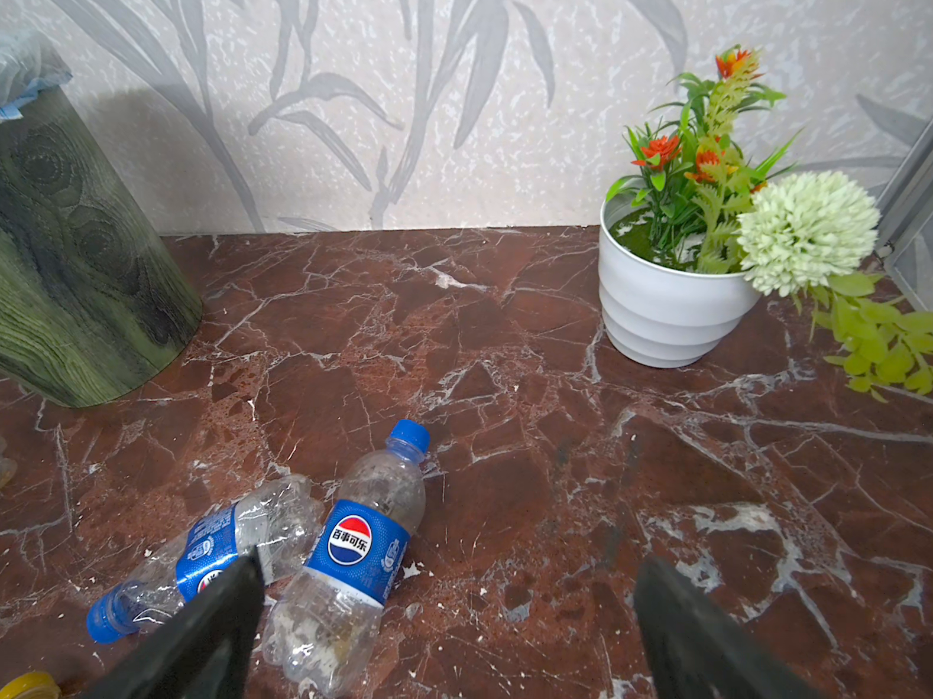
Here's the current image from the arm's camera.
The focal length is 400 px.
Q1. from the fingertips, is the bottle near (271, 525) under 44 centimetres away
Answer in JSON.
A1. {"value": true}

